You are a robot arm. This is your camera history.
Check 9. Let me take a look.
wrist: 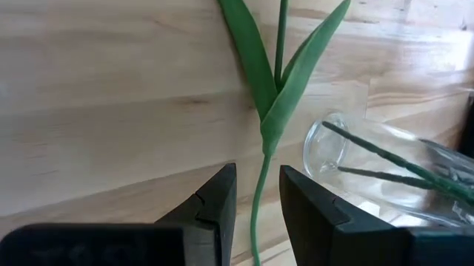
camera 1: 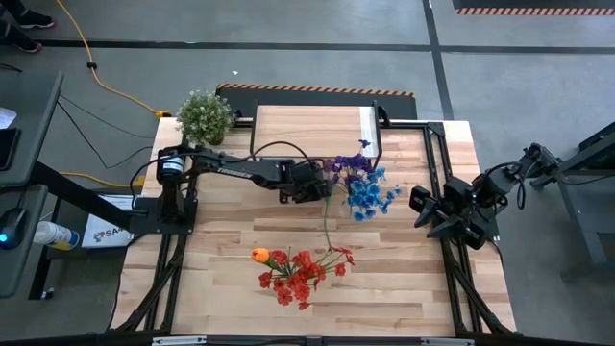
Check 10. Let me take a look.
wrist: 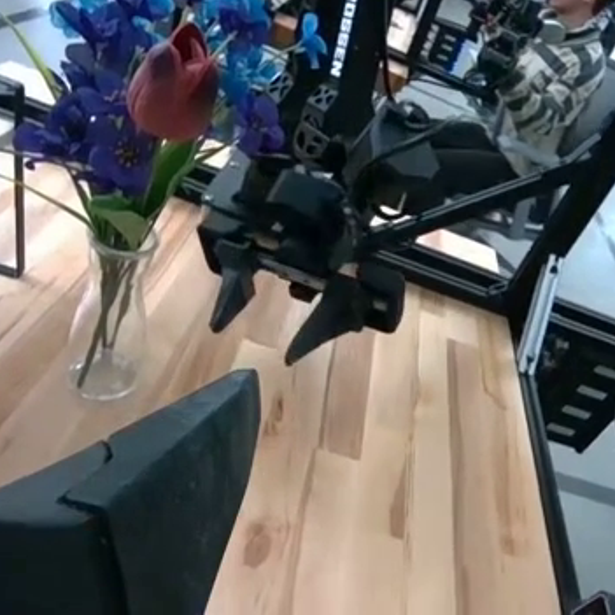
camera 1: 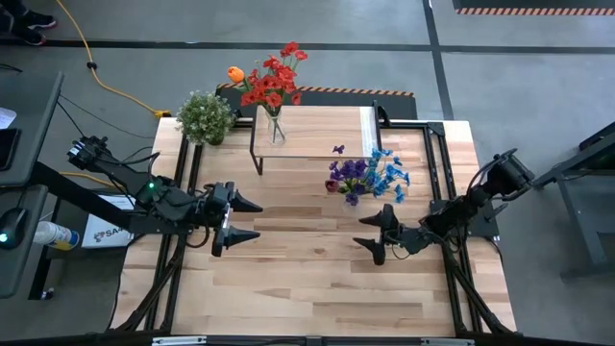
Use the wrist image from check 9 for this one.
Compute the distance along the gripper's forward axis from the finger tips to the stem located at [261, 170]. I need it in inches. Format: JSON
{"result_in": 2.2}
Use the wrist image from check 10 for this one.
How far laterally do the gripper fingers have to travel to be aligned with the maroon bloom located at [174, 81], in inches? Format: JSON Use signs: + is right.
{"right_in": -4.5}
